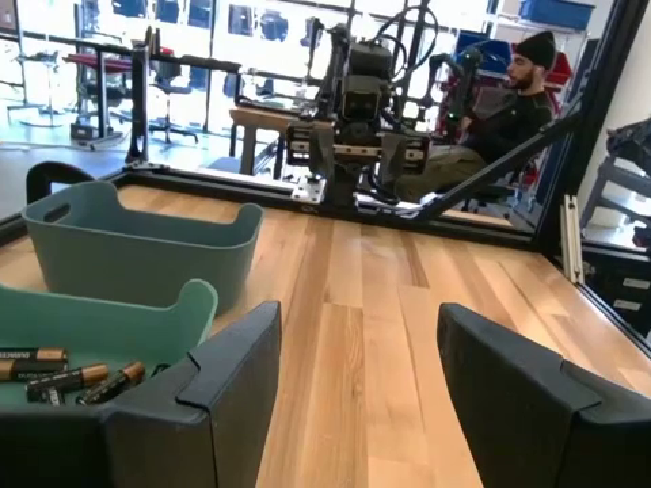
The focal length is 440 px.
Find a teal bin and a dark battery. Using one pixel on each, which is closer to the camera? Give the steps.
Teal bin: pixel (122, 255), depth ~ 37.4 cm
Dark battery: pixel (77, 378), depth ~ 29.9 cm
Comparison: 29.9 < 37.4
Closer to the camera: dark battery
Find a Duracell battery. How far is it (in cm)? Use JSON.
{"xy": [2, 370], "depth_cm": 29.6}
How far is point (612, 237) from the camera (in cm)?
82.6
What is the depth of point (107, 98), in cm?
363.6
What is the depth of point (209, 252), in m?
0.37
